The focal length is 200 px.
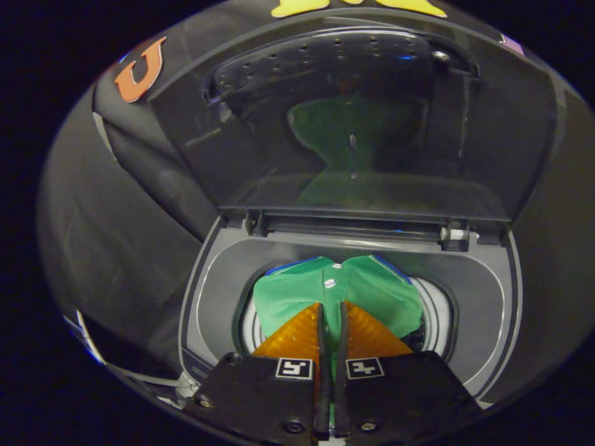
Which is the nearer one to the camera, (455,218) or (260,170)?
(455,218)

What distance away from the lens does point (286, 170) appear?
0.188 m

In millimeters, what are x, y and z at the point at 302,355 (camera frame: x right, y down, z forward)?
(-1, 71, 73)

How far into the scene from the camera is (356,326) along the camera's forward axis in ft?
0.310

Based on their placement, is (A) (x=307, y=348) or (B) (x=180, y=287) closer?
(A) (x=307, y=348)

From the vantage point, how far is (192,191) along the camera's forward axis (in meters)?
0.797

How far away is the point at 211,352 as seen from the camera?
0.513 feet

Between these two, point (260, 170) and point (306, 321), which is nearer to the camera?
point (306, 321)

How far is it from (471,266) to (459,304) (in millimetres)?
56

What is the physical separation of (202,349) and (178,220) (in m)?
0.865

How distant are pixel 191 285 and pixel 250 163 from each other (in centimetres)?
19.3

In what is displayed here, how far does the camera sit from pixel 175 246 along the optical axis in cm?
87.8

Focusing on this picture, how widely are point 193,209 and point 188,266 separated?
379 mm

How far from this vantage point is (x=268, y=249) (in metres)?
0.241

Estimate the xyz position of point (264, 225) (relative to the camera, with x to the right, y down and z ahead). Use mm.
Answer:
(-40, 3, 240)

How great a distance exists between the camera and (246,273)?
0.798 ft

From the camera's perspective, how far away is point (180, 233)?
87.8 cm
